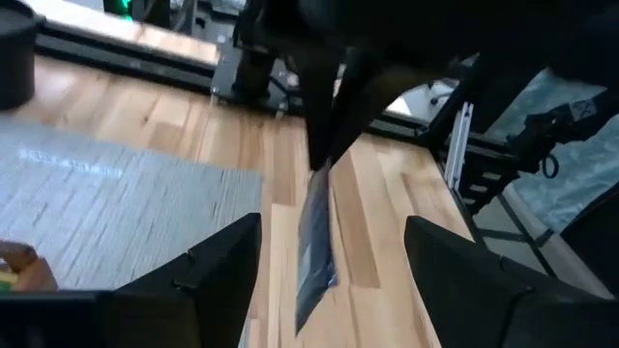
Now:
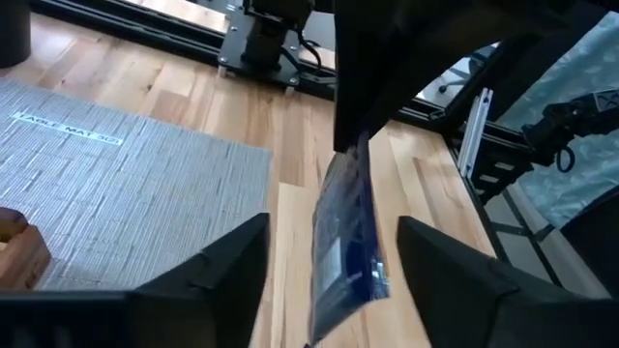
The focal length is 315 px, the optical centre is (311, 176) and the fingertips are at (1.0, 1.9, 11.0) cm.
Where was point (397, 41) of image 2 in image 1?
[350, 86]
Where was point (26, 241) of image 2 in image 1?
[35, 271]
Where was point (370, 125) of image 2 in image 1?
[335, 151]
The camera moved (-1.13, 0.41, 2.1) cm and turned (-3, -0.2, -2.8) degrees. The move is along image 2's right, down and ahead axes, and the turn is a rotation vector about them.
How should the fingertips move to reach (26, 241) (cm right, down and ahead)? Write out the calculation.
In image 1: (35, 271)
Lens distortion: small
With the camera's turn undone = (35, 271) rotated by (3, 0.2, 2.8) degrees = (37, 240)
Parallax in x = 37 - 26 = 11 px
Pixels from centre = 37 - 311 = -274 px
Depth = (focal length * move right - pixels from centre * move ahead) / parallax = (315 * (-1.13) - (-274) * 2.1) / 11 = (-355.95 - (-575.4)) / 11 = 219.45 / 11 = 19.9 cm
Right of the camera ≈ -18.3 cm
Down from the camera ≈ 4.2 cm
Offset = (right, down, depth) - fingertips = (-18.3, 4.2, 19.9) - (1.0, 1.9, 11.0) = (-19.3, 2.3, 8.9) cm
Would closing now pinch that exact spot? no
